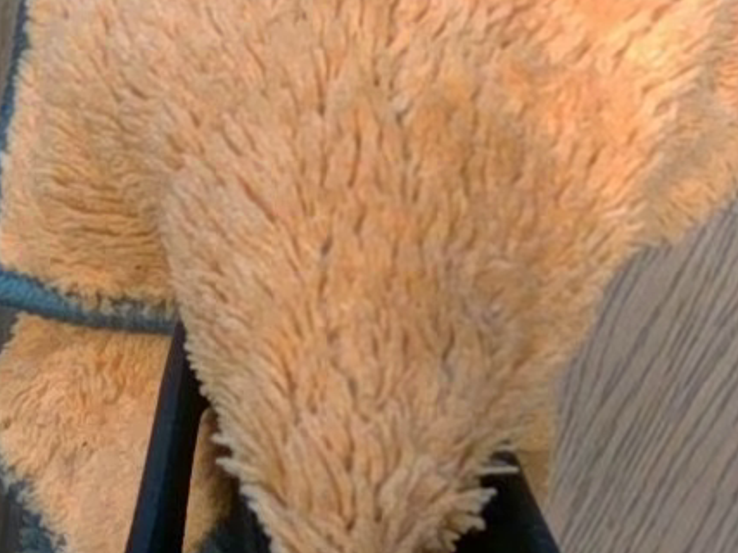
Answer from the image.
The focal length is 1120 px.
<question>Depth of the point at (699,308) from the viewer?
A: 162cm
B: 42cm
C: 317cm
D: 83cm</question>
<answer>B: 42cm</answer>
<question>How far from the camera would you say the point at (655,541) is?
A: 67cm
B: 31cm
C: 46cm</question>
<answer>C: 46cm</answer>
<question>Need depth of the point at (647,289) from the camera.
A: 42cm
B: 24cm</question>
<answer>A: 42cm</answer>
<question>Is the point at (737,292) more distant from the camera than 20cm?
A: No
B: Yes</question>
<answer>B: Yes</answer>
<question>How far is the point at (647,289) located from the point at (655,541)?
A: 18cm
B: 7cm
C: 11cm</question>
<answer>C: 11cm</answer>
